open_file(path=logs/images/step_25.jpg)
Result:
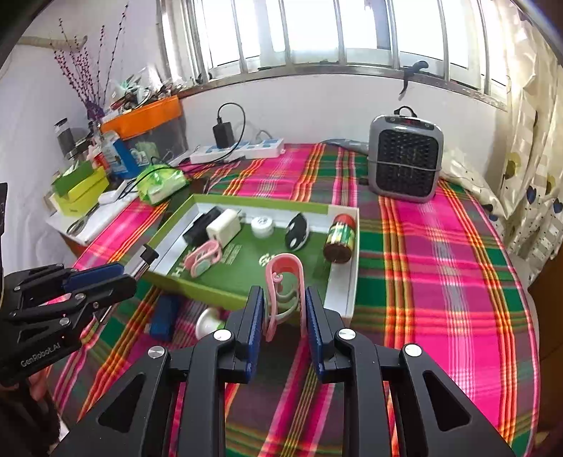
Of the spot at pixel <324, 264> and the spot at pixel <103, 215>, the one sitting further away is the spot at pixel <103, 215>.
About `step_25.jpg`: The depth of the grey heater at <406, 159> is 27 cm.
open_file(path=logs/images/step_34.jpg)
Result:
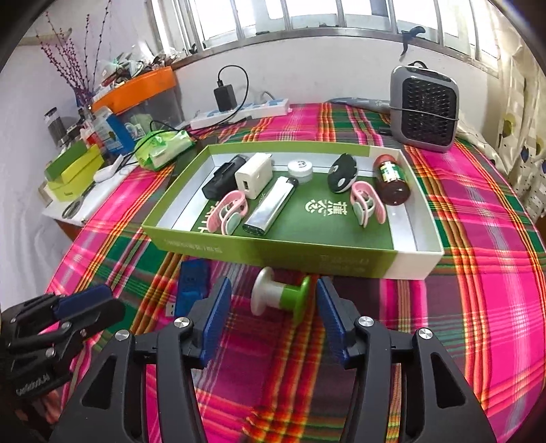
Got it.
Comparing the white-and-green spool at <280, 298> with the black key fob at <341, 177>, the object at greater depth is the black key fob.
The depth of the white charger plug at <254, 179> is 20 cm.
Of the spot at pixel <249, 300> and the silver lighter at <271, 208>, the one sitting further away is the silver lighter at <271, 208>.
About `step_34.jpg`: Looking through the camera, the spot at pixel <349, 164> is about 19 cm away.
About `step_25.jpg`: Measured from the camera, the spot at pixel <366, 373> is 5 cm away.
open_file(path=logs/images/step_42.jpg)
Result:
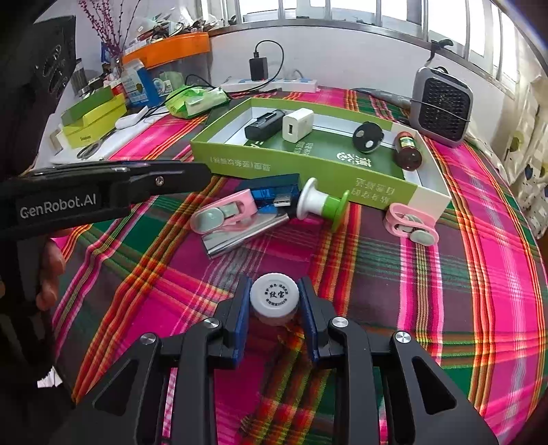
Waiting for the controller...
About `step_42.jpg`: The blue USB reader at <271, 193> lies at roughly 16 cm from the camera.
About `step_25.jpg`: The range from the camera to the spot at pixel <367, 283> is 21 cm.
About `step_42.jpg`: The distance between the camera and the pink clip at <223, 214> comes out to 15 cm.
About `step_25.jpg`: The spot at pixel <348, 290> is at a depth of 21 cm.
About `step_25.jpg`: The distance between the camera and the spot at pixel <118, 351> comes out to 17 cm.
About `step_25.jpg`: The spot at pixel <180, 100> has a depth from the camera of 60 cm.
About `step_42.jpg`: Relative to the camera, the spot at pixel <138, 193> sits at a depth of 8 cm.
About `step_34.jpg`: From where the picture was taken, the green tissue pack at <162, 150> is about 31 cm away.
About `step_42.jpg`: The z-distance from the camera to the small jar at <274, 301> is 11 cm.
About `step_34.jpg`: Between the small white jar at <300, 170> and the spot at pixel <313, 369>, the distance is 18 cm.
